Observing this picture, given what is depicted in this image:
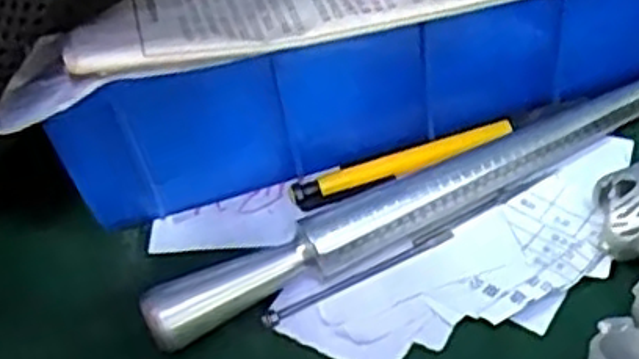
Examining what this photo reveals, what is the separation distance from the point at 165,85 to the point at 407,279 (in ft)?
0.366

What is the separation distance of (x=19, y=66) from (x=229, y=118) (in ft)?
0.405

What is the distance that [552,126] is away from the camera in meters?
0.340

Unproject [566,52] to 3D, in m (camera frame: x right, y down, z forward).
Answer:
(0.097, -0.050, 0.345)

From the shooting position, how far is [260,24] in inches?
10.96

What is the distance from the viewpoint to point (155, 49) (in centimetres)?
26.1

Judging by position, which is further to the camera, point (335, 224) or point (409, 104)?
point (409, 104)

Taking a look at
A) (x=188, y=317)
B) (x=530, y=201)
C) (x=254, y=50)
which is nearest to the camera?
(x=254, y=50)

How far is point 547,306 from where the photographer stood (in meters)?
0.310

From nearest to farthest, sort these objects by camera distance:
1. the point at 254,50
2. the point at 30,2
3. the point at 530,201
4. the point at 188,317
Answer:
the point at 30,2 → the point at 254,50 → the point at 188,317 → the point at 530,201

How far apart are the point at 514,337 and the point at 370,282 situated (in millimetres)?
56

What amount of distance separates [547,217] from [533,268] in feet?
0.084

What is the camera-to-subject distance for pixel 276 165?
0.358 m

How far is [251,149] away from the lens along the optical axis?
1.282 feet

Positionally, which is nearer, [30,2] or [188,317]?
[30,2]

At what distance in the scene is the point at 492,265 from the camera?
0.323 metres

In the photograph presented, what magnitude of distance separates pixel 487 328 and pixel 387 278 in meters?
0.042

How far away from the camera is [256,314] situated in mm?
323

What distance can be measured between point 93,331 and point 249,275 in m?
0.061

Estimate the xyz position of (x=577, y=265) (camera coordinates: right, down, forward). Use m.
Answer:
(0.093, 0.031, 0.316)

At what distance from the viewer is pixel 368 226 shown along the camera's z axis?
32.1 centimetres

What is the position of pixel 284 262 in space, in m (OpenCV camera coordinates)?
(-0.012, 0.029, 0.320)
